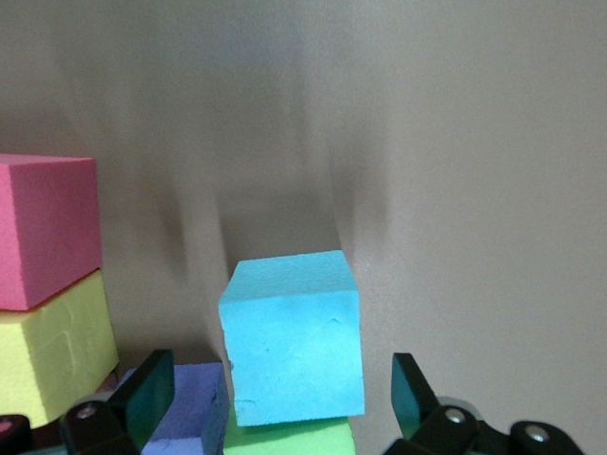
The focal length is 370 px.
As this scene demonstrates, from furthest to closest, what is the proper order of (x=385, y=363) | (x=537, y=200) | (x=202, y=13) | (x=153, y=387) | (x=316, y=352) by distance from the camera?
(x=385, y=363) > (x=537, y=200) > (x=202, y=13) > (x=316, y=352) > (x=153, y=387)

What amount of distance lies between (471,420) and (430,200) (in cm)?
12.4

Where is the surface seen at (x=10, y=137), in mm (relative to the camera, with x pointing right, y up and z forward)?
(-151, 46, 191)

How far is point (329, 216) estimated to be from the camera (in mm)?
204

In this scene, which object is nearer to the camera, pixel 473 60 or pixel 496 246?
pixel 473 60

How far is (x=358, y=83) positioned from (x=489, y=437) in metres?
0.160

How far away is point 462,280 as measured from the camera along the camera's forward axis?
214mm

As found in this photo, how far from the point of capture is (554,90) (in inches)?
7.56

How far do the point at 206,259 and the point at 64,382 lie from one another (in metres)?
0.087

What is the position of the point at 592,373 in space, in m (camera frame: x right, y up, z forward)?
(0.182, -0.092, 0.230)

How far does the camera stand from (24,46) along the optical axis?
0.182 meters

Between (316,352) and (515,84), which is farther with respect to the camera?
(515,84)

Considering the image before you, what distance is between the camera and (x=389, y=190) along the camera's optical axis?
201 mm

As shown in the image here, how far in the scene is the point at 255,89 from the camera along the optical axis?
0.189 metres

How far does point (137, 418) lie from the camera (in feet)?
0.388

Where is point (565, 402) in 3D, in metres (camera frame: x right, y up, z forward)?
(0.168, -0.113, 0.234)

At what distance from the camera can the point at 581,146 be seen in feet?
0.651

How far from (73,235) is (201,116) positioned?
0.086 meters

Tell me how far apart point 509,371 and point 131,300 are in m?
0.233

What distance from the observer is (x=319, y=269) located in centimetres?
17.9

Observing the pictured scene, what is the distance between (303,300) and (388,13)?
0.145 metres

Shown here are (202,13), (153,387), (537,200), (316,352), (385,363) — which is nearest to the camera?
(153,387)

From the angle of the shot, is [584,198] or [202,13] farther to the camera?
[584,198]
